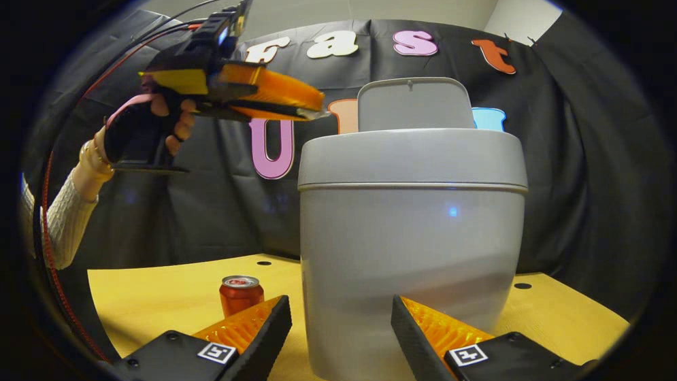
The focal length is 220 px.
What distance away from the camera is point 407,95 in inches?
12.33

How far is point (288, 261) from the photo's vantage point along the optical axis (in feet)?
2.693

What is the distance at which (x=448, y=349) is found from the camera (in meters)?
0.064

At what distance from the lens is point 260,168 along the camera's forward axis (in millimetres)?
790

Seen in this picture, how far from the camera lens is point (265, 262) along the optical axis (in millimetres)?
776

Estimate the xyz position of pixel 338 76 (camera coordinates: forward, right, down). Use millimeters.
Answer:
(705, -6, -485)

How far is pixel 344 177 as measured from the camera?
0.508 ft

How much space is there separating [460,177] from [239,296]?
0.277 metres

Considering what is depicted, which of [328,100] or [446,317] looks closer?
[446,317]

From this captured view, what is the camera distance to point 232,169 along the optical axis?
0.833 meters

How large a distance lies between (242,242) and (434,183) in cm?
93.2

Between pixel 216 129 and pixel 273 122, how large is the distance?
320 millimetres

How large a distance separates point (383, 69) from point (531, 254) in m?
0.920

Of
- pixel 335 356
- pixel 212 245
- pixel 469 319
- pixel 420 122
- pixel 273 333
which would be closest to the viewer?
pixel 273 333

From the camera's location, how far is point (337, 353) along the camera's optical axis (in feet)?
0.463

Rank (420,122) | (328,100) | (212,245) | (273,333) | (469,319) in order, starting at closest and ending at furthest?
(273,333)
(469,319)
(420,122)
(328,100)
(212,245)

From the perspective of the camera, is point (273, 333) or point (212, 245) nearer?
point (273, 333)

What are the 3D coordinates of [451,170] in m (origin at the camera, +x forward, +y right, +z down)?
(0.130, 0.075, -0.017)

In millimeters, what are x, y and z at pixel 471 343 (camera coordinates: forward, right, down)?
(63, 64, 83)

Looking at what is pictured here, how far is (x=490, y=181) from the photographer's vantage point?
120mm

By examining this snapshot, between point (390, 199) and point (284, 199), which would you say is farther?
point (284, 199)

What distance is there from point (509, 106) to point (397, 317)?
870mm

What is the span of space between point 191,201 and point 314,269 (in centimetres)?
85.9
